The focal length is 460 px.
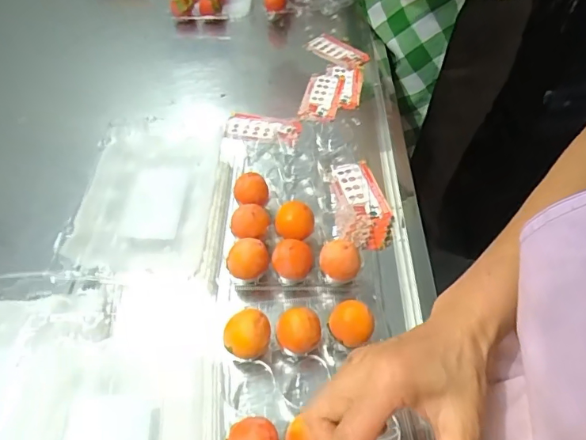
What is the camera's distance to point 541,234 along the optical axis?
0.230m

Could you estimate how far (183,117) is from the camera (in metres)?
0.608

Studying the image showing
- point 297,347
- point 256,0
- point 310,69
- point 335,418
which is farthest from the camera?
point 310,69

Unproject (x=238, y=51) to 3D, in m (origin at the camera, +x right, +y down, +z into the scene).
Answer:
(-0.091, -0.284, 0.777)

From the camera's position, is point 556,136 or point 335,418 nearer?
point 335,418

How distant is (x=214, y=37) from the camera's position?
777 mm

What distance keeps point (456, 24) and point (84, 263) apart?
0.571 meters

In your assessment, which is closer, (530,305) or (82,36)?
(530,305)

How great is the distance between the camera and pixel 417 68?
68.3 centimetres

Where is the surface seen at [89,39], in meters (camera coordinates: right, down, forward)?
(-0.297, -0.263, 0.673)

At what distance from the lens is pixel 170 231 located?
1.637 feet

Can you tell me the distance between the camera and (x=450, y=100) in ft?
2.433

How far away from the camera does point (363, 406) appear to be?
0.246 m

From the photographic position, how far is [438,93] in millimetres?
719

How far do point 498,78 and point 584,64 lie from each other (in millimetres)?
215

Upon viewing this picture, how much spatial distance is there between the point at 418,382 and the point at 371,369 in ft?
0.085

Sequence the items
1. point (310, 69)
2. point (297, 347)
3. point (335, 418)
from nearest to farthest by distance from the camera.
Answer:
1. point (335, 418)
2. point (297, 347)
3. point (310, 69)

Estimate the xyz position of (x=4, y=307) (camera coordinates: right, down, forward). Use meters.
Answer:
(-0.274, 0.083, 0.439)

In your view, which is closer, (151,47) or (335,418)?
(335,418)

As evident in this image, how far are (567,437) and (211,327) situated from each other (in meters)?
0.343

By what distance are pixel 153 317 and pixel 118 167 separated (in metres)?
0.190

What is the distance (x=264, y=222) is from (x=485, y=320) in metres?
0.235

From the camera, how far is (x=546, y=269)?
224mm
